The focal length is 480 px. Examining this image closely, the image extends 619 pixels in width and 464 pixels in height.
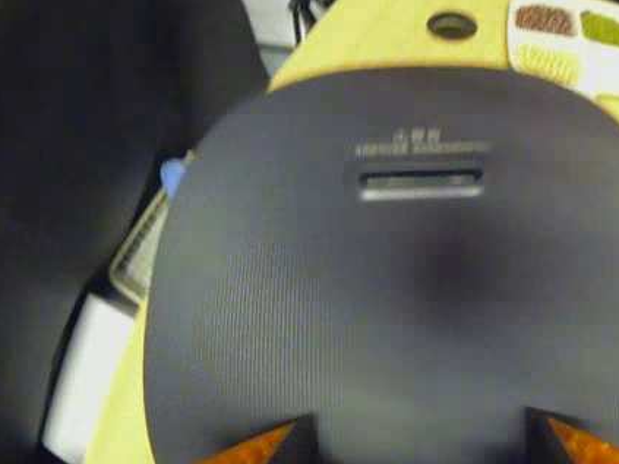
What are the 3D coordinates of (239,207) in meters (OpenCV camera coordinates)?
(-0.029, -0.012, 0.191)

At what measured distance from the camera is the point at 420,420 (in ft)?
0.478

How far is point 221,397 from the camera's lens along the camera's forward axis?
16.5 centimetres

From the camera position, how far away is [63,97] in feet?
2.208

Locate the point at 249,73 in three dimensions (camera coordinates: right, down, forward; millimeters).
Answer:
(-185, -499, 1246)

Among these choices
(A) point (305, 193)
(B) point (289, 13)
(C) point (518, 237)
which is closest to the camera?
(C) point (518, 237)

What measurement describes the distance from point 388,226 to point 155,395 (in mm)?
120

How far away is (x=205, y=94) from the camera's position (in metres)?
1.124

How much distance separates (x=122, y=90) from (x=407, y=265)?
84.3 cm

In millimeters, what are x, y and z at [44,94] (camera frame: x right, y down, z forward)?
(-429, -240, 624)

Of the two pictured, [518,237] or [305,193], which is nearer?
[518,237]

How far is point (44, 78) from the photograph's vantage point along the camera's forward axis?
0.606 meters

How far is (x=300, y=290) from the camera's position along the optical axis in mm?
172

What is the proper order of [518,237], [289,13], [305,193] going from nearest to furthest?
[518,237] < [305,193] < [289,13]

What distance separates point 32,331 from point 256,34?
1051mm

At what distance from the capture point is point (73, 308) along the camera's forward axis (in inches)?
37.85

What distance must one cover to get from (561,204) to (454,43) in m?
0.366

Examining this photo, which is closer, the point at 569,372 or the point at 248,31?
the point at 569,372

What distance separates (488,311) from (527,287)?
0.018 metres

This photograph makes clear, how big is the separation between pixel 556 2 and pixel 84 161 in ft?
2.711

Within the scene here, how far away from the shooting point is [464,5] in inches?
18.43

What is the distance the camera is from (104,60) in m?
0.729

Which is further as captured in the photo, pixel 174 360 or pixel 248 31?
pixel 248 31
